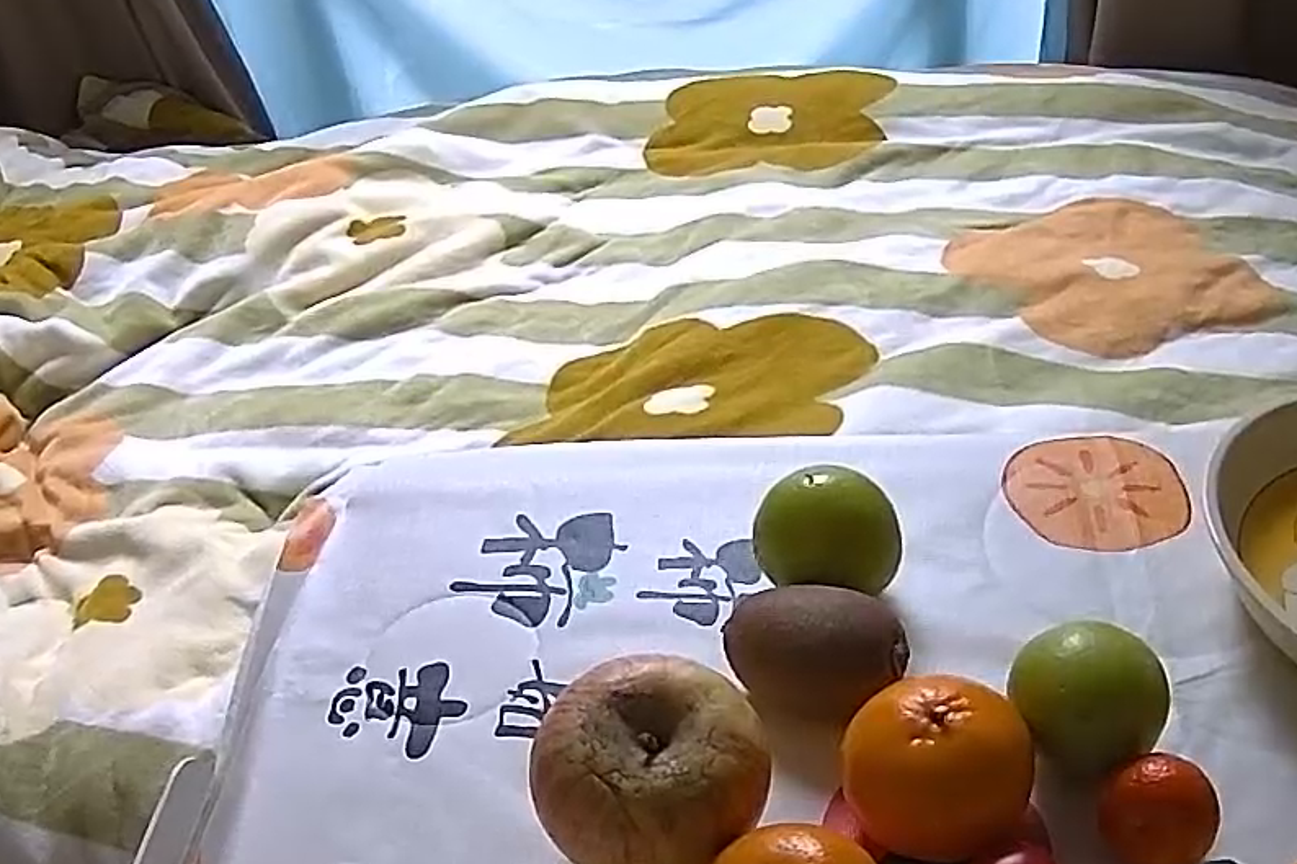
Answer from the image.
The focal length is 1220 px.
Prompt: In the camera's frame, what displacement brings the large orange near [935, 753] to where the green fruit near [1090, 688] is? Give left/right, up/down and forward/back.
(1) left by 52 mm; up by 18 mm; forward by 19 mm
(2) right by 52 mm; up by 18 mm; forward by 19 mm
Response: (2)

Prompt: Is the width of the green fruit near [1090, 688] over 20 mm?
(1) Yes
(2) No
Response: (1)

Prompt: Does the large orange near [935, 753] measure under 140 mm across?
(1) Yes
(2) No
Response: (1)

